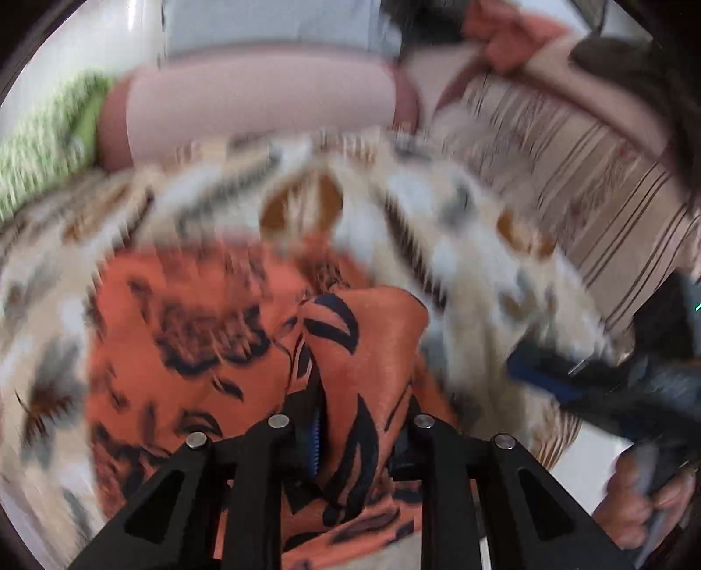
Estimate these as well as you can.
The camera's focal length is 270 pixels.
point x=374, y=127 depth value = 22 in.
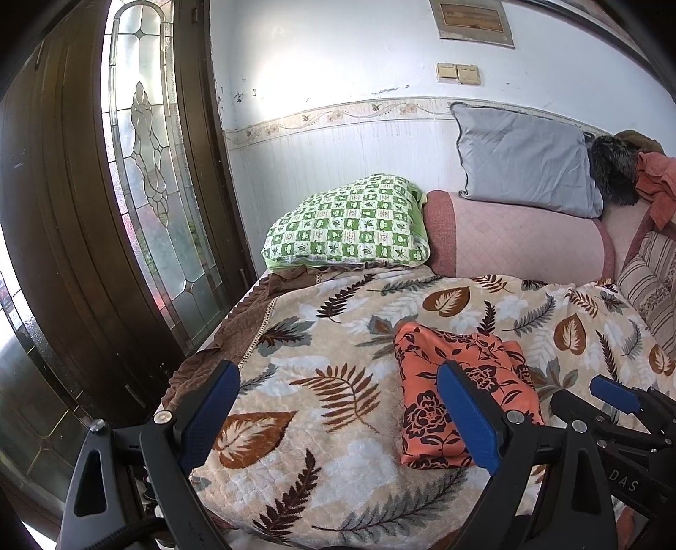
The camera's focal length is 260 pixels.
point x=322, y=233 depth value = 30 in.
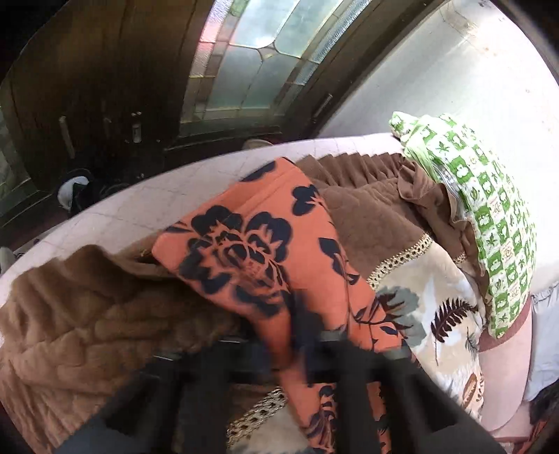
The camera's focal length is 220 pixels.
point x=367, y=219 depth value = 6 in.
